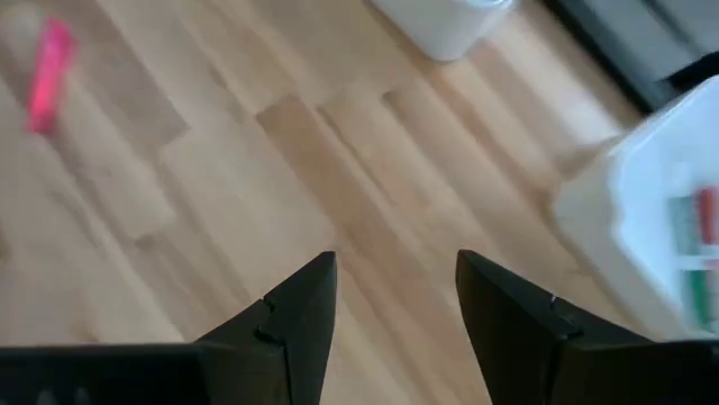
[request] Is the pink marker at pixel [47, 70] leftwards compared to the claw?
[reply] yes
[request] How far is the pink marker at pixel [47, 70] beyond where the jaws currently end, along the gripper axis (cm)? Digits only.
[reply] 18.5
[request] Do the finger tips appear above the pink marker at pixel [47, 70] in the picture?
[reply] no
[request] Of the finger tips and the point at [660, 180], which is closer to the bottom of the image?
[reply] the finger tips
